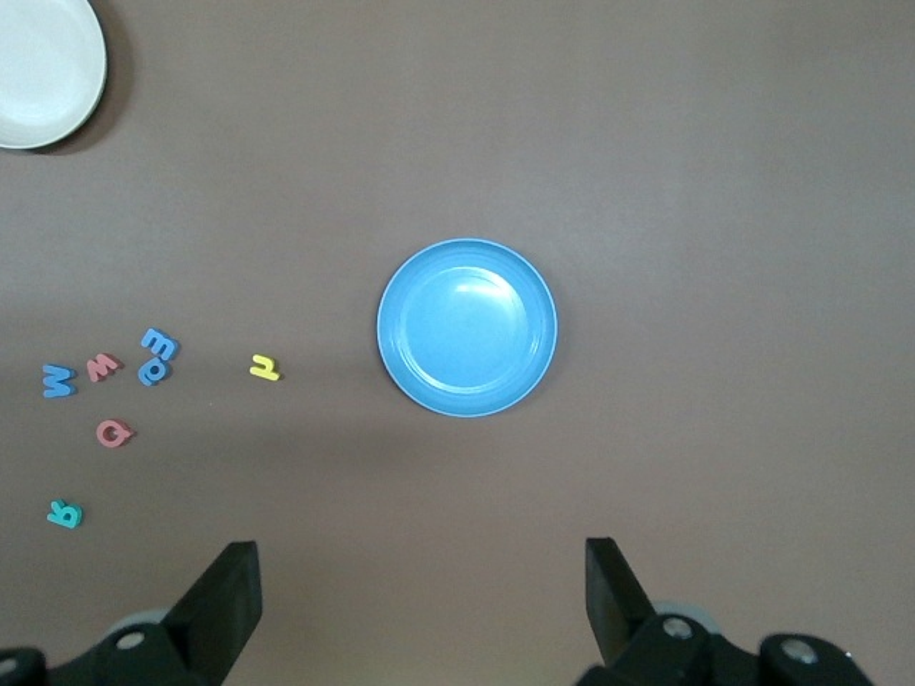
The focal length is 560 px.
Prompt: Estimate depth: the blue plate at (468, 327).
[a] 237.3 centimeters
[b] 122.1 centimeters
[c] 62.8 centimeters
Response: c

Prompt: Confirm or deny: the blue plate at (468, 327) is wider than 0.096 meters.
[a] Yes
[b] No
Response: a

